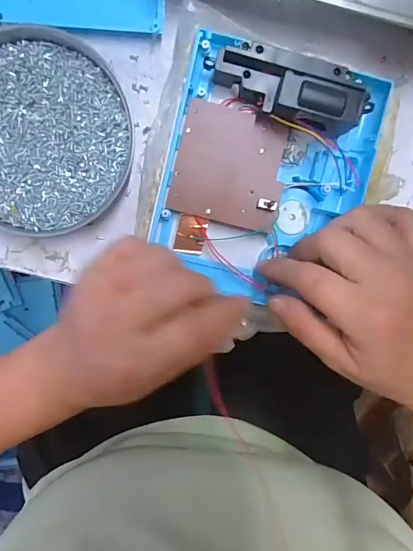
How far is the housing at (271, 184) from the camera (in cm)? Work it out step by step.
Endpoints: (293, 51), (231, 294)
Actual span ≈ 16.1 cm
Span in the image = sqrt((293 - 231)^2 + (294 - 51)^2) = 251 px
Focal length ≈ 390 px
Distance = focal length * actual span / span in the image = 390 * 16.1 / 251 = 25.0 cm
